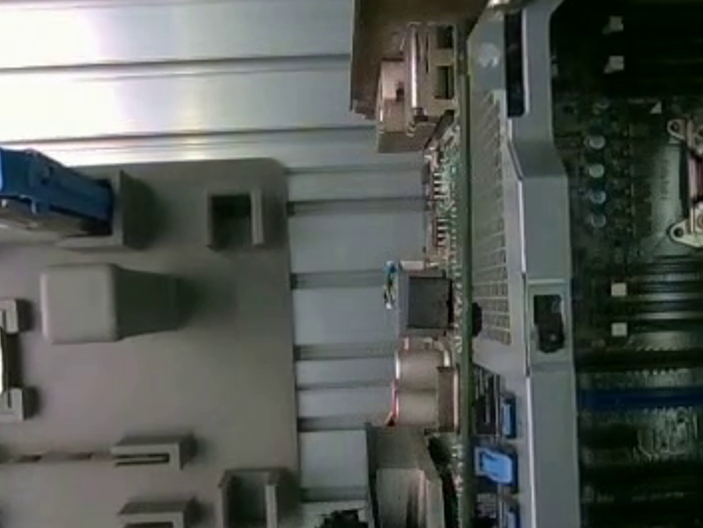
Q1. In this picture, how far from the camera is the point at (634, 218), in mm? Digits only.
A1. 415

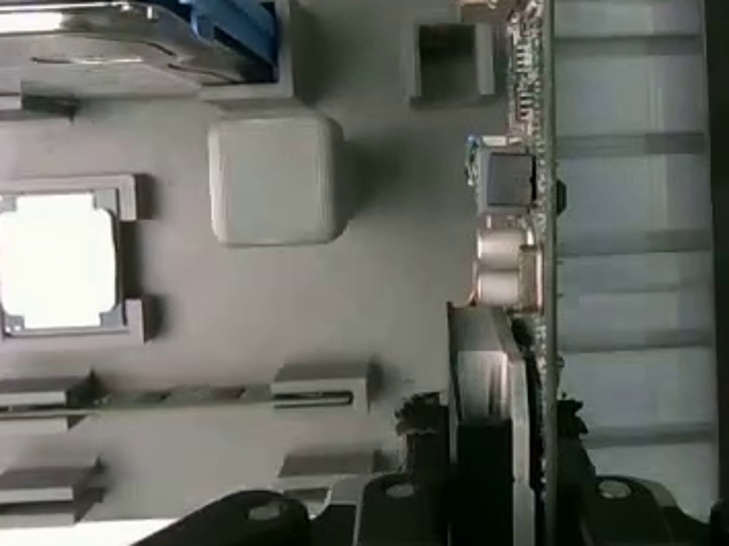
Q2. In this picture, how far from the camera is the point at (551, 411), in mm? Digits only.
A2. 120

